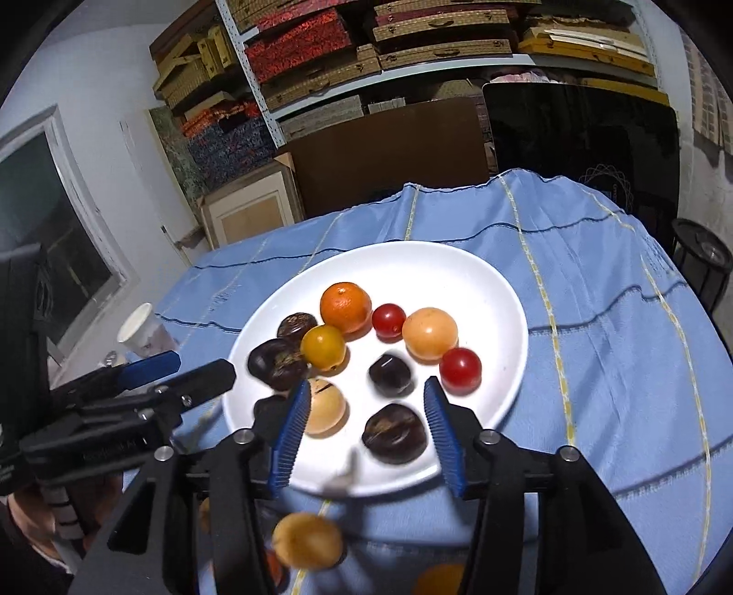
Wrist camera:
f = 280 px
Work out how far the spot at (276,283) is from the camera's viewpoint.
The camera's distance to the spot at (276,283) comes out to 15.6 inches.
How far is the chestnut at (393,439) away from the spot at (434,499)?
The distance from the chestnut at (393,439) to the spot at (434,499) is 2.0 inches.
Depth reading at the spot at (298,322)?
The distance between the lens and the spot at (298,322) is 10.3 inches.
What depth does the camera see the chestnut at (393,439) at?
The distance from the camera to the chestnut at (393,439) is 5.9 inches.
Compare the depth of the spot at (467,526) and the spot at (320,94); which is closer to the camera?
Comparing the spot at (467,526) and the spot at (320,94), the smaller distance from the camera belongs to the spot at (467,526).
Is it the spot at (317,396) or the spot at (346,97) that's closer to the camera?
The nearer to the camera, of the spot at (317,396) and the spot at (346,97), is the spot at (317,396).
